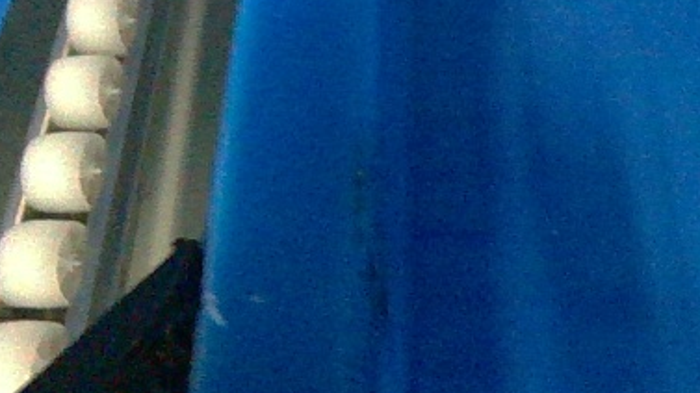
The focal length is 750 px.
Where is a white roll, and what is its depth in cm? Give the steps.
Pixel: (62, 167)
Edge pixels: (21, 173), (103, 173)
Apparent size = 103 - 21 = 82 px
True size ≈ 2.8 cm
Distance from the camera = focal length · true size / apparent size = 750 · 2.8 / 82 = 25.6 cm
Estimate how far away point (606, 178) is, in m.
0.25
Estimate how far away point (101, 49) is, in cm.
30.6
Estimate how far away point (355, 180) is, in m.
0.08
